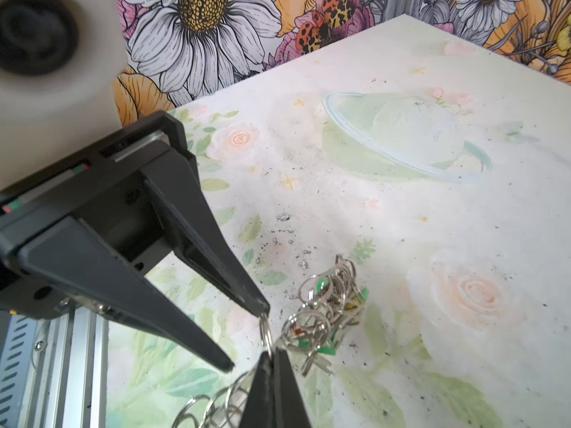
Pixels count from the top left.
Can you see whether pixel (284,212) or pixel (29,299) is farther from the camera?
pixel (284,212)
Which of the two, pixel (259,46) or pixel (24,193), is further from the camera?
pixel (259,46)
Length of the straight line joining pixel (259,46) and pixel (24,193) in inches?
approximately 23.4 in
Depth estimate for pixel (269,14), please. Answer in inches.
approximately 21.0 in
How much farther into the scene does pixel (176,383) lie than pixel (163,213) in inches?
approximately 4.5 in
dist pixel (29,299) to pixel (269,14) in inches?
approximately 24.4 in
